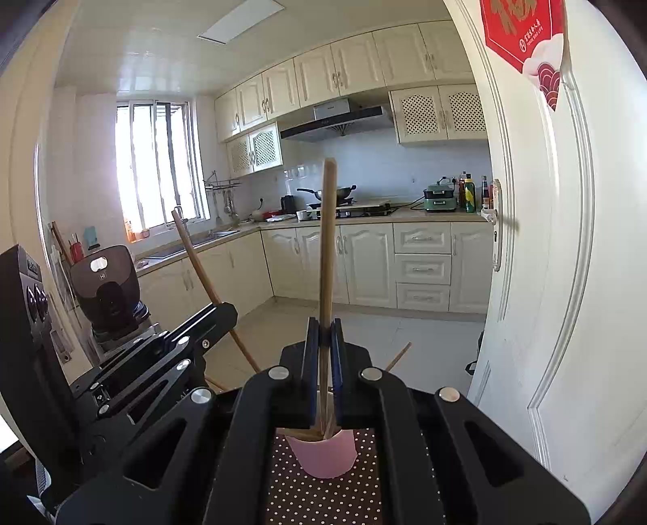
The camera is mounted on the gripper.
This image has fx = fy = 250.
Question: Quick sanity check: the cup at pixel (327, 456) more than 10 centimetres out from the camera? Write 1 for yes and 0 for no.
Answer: 1

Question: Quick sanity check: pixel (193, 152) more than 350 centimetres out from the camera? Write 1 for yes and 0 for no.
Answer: 0

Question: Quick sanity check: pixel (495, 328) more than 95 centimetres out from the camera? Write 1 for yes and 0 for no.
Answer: 0

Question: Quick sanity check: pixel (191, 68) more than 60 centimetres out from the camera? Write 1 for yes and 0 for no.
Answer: 1

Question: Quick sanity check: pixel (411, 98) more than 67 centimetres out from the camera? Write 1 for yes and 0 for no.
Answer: 1

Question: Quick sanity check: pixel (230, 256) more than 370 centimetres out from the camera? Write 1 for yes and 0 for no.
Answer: 0

